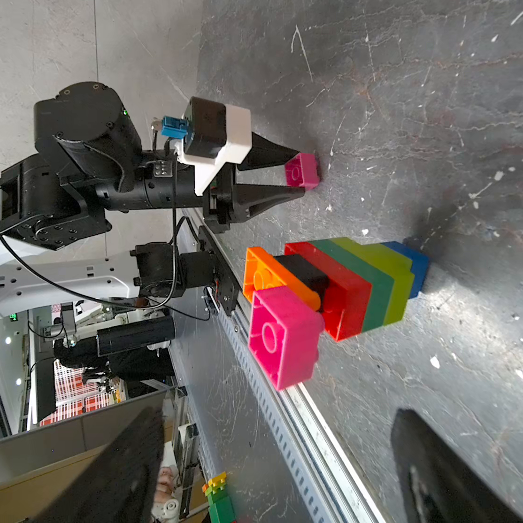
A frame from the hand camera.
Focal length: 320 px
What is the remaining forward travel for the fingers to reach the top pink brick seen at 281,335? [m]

Something like 0.055m.

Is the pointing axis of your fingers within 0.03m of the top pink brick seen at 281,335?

yes

